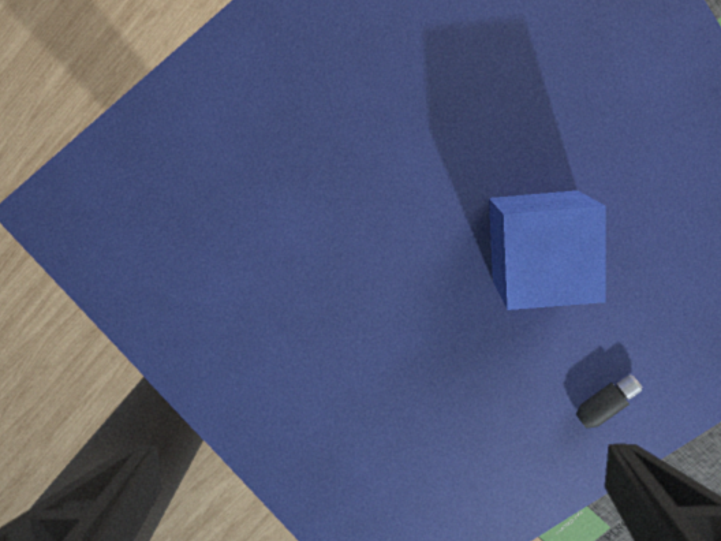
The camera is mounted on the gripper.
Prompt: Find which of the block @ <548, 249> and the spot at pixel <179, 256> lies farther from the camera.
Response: The spot at pixel <179, 256>.

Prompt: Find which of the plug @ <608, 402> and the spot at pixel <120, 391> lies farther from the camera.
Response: The spot at pixel <120, 391>.

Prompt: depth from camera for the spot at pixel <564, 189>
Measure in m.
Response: Approx. 0.416 meters.

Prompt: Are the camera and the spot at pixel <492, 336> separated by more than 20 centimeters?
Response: Yep.

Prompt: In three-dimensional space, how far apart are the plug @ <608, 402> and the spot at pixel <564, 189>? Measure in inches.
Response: Approx. 5.8 inches.

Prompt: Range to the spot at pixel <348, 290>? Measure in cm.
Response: Approx. 44.1 centimeters.

